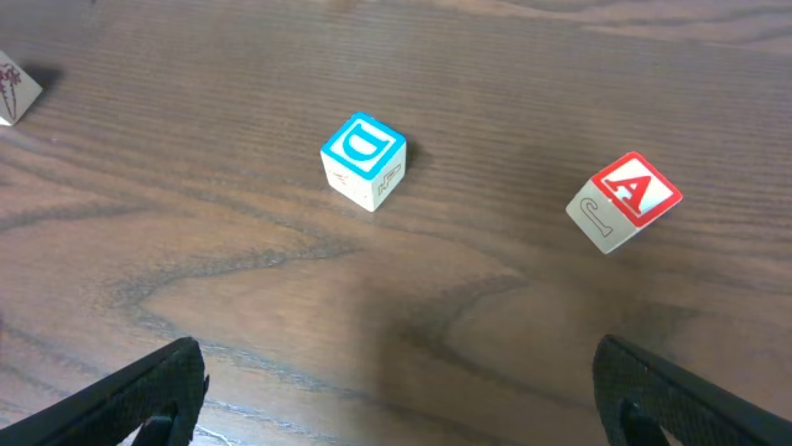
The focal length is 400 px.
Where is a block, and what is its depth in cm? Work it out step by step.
Pixel: (628, 193)
Edges: (600, 171), (643, 228)
Apparent size = sqrt((643 - 600)**2 + (228 - 171)**2) = 71 px
Actual size ~ 3.0 cm
Distance = focal length * actual size / apparent size = 400 * 3.0 / 71 = 16.9 cm
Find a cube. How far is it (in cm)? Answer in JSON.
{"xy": [22, 91], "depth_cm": 22.6}
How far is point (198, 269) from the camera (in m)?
0.188
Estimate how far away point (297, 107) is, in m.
0.230
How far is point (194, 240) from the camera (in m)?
0.194
